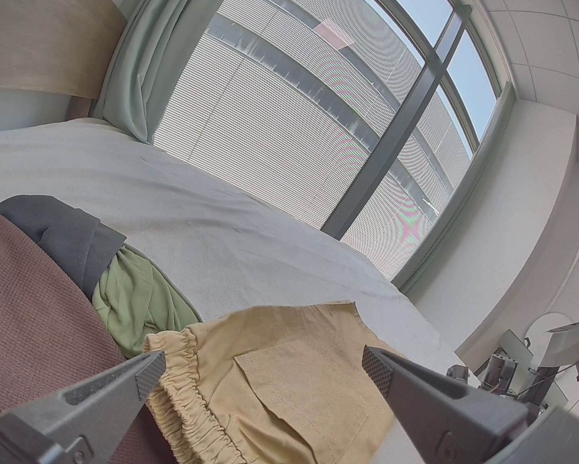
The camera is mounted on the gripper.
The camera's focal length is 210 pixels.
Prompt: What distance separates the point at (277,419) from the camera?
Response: ~0.13 meters.

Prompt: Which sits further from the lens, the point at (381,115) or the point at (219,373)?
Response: The point at (381,115).

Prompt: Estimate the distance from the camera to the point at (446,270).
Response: ~1.74 meters.

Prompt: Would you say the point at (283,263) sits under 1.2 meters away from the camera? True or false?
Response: True.

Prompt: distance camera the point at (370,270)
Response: ~1.25 meters.

